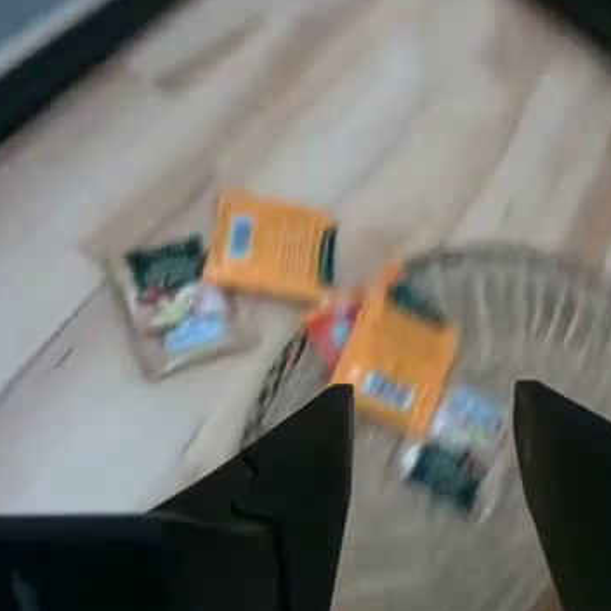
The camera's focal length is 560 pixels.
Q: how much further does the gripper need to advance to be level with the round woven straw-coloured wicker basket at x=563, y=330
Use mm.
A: 267 millimetres
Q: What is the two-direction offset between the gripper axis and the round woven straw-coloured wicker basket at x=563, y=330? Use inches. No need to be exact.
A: 4 inches to the right, 4 inches down
